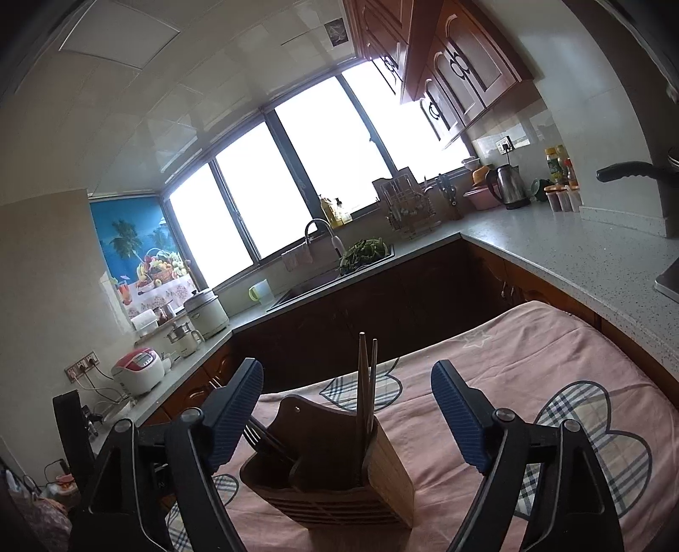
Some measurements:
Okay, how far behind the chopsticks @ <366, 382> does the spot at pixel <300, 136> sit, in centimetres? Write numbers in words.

One hundred sixty centimetres.

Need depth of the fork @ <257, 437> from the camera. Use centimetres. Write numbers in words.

Twenty-five centimetres.

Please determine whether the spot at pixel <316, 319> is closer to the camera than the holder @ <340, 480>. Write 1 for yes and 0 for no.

0

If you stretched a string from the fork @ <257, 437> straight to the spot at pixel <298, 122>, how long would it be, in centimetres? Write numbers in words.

Two hundred seventeen centimetres.

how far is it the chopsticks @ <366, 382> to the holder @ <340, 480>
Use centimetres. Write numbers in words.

Ten centimetres.

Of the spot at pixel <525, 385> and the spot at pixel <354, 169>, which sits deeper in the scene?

The spot at pixel <354, 169>.

